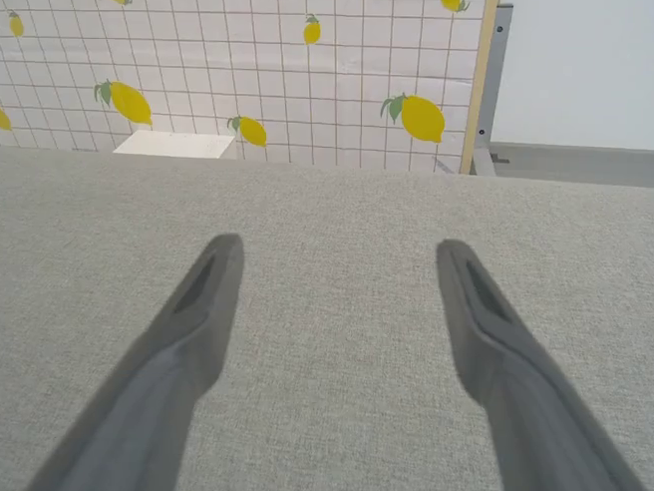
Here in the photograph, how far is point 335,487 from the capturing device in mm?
211

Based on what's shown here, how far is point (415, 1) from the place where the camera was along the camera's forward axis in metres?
0.69

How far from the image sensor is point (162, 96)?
855 millimetres

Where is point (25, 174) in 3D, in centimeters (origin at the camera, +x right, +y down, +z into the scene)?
(-25.5, -6.0, 40.4)

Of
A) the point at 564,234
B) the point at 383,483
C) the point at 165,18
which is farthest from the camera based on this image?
the point at 165,18

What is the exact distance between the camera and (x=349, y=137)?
0.84 meters

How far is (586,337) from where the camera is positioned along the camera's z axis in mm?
268

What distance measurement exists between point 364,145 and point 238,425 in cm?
67.3

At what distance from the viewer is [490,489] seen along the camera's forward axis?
0.689 ft

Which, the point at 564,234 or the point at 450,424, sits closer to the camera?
the point at 450,424

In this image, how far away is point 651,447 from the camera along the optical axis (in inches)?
8.75

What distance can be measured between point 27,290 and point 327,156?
635 mm

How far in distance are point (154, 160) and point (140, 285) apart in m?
0.16

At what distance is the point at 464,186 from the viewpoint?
0.39m

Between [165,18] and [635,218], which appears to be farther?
[165,18]

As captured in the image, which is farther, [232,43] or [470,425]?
[232,43]

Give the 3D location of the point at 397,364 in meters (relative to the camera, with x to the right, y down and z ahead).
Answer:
(0.035, 0.060, 0.256)

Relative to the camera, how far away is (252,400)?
241mm

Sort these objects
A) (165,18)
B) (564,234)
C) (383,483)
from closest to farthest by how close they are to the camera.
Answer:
(383,483), (564,234), (165,18)

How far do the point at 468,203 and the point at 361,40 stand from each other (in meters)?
0.47

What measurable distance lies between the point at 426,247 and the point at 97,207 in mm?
241

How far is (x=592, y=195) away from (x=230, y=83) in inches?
24.51

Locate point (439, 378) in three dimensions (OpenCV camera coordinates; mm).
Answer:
(55, 66, 249)
